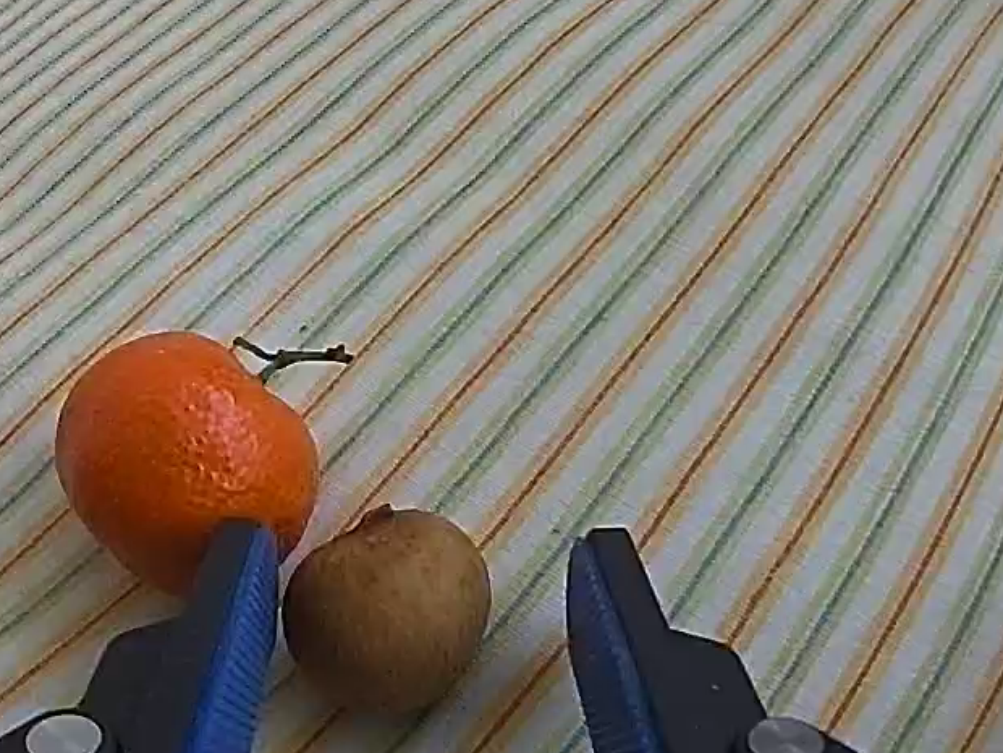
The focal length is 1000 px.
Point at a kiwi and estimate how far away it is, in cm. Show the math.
Position in the image: (390, 604)
Edges: (319, 682), (465, 536)
Span in the image = √((465 - 319)² + (682 - 536)²) = 206 px
Actual span ≈ 2.6 cm
Distance = focal length × actual span / span in the image = 1000 × 2.6 / 206 = 12.6 cm
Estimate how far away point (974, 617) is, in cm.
12.0
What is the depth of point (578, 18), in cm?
21.1
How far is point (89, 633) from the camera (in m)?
0.14
